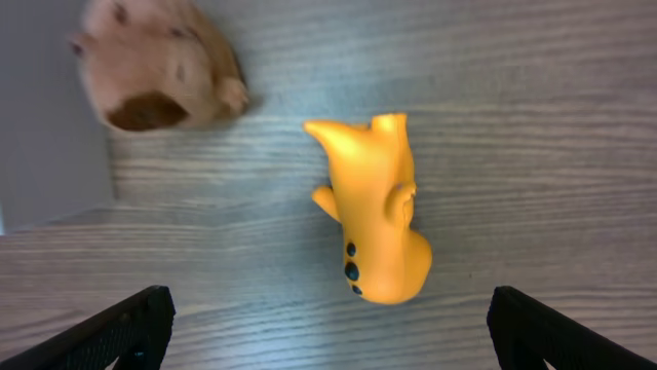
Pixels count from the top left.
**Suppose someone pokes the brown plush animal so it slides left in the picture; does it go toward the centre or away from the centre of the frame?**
away from the centre

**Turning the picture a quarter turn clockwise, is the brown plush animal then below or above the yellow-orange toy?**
above

